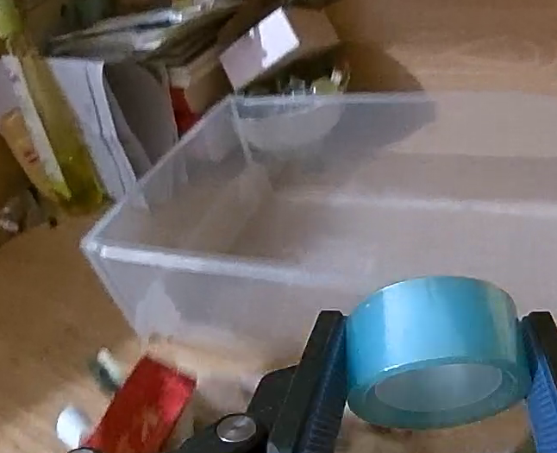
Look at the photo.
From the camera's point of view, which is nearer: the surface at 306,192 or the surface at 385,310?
surface at 385,310

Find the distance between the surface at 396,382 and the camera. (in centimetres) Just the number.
11.0

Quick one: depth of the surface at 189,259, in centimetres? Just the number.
24.4

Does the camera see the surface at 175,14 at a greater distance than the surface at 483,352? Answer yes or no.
Yes.

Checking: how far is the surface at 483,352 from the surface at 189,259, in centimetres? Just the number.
17.2

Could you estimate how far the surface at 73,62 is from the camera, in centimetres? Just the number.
39.2

